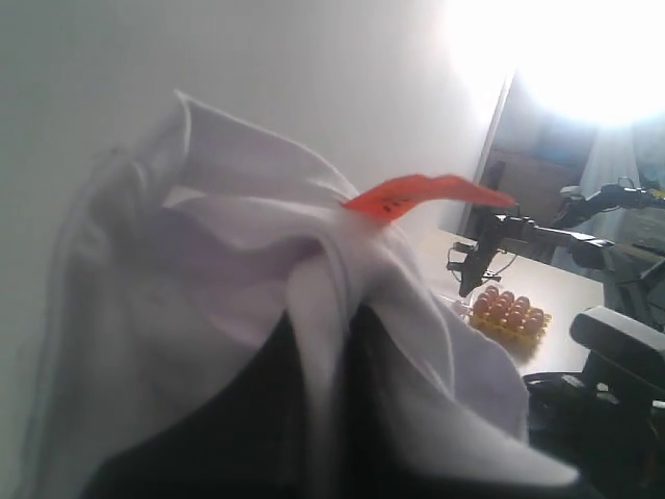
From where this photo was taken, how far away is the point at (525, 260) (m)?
The point at (525, 260) sits about 2.108m away.
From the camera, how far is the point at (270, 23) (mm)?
Estimated at 716mm.
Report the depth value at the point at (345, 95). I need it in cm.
Approximately 100.1cm.
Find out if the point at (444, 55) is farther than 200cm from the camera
No.
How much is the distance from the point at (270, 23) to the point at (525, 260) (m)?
roughly 1.701m
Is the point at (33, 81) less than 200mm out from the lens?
No.
